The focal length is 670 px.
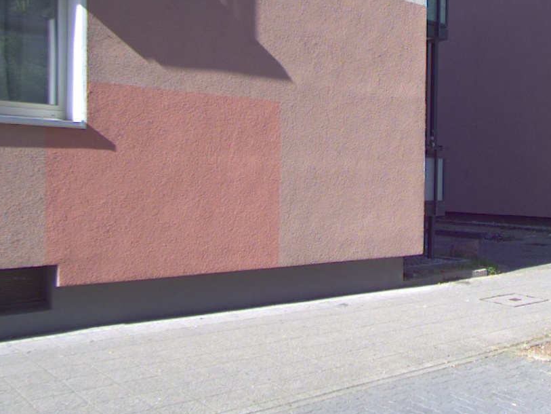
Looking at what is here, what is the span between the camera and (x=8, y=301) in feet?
21.2

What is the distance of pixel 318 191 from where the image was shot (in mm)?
7915

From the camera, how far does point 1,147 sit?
599 centimetres

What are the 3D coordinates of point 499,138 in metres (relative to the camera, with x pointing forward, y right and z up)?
(20.51, 7.09, 2.09)

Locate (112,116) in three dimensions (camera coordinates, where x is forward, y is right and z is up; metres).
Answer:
(6.53, -1.48, 0.81)

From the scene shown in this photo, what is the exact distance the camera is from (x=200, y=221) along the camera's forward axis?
707 cm

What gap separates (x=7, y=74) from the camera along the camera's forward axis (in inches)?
259

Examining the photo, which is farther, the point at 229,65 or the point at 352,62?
the point at 352,62

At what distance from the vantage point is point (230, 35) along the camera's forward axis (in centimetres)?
719

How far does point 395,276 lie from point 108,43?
463 cm

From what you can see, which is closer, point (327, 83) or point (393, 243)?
point (327, 83)

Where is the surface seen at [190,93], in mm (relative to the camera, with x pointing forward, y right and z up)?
(6943, -832, 1095)

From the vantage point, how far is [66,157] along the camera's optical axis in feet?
20.7

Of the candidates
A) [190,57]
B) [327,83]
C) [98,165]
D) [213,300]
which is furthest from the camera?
[327,83]

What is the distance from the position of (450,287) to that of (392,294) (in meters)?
1.05

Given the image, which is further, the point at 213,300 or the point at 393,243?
the point at 393,243

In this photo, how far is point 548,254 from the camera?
12942 mm

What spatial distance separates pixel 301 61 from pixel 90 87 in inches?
95.8

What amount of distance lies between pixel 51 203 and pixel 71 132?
2.09ft

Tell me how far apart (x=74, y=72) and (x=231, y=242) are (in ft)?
7.27

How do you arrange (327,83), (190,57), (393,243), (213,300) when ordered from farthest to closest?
(393,243)
(327,83)
(213,300)
(190,57)

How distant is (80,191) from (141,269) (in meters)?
0.92

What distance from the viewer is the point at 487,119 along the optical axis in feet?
68.5
